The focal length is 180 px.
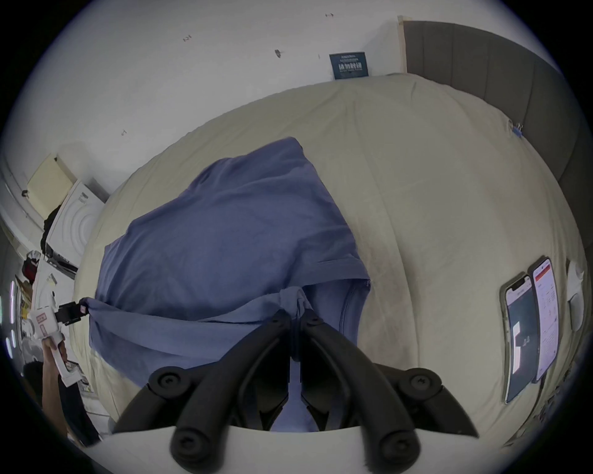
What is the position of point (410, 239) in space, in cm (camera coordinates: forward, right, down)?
(14.8, 11.2, 0.3)

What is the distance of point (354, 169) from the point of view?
20.9cm

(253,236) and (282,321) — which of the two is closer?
(282,321)

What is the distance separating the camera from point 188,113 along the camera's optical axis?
0.654m

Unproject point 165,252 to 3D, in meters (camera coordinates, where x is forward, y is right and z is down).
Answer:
(0.226, -0.206, 0.024)

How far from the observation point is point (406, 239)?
15.0cm

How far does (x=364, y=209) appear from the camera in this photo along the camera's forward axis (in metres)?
0.178

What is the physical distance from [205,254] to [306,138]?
0.803 feet

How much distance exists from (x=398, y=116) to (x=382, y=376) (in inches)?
15.45

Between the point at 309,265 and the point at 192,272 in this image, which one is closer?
the point at 309,265

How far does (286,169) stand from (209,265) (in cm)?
15.5

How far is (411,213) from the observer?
0.526 ft

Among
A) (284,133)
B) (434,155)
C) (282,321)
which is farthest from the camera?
(284,133)

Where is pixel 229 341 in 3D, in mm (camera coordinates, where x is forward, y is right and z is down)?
(142, -65, 101)

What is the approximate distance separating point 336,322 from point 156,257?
0.284 meters

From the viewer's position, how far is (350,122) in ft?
0.892

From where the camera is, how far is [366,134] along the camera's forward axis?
0.241 meters

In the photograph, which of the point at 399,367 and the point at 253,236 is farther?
the point at 253,236

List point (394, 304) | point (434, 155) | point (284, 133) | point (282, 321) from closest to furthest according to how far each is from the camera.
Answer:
1. point (282, 321)
2. point (394, 304)
3. point (434, 155)
4. point (284, 133)

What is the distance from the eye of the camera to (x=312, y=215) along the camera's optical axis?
0.181m

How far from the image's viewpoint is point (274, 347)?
70 mm

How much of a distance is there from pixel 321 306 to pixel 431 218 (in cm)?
14.6

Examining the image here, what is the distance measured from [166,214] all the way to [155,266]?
0.105 m
